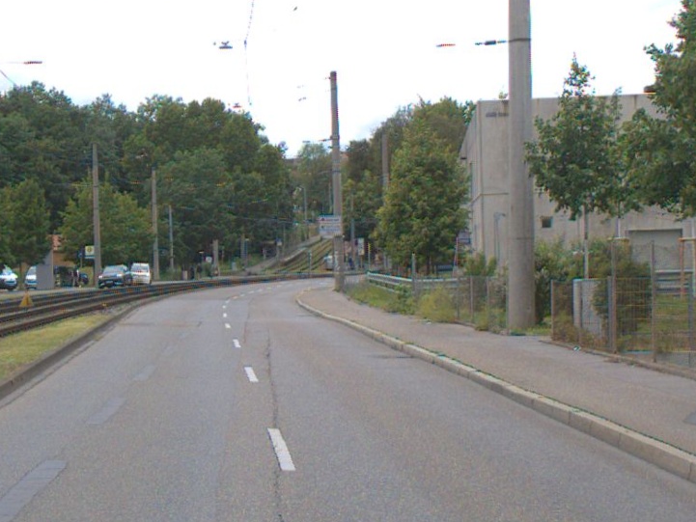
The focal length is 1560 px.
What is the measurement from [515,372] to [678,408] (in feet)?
17.0

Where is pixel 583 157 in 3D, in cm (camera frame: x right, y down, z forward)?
(485, -204, 3289)

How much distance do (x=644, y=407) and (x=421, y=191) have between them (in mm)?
42635

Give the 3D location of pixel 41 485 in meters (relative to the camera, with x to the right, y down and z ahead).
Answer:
(-2.15, 1.51, 10.80)

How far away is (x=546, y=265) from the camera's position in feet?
118

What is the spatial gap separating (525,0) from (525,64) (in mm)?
1340

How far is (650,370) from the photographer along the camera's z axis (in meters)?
20.5

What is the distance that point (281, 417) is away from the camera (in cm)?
1561

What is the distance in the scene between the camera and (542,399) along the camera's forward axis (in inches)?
692

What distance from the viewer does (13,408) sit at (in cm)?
1649

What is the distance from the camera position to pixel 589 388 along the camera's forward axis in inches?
717

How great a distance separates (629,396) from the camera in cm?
1722

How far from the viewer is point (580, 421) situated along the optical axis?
15811 millimetres

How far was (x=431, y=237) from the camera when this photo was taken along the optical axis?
193 ft

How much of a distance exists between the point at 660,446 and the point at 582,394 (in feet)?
14.9

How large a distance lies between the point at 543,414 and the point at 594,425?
1302 mm

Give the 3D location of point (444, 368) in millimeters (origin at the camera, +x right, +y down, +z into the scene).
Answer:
(1424, 1527, 23559)
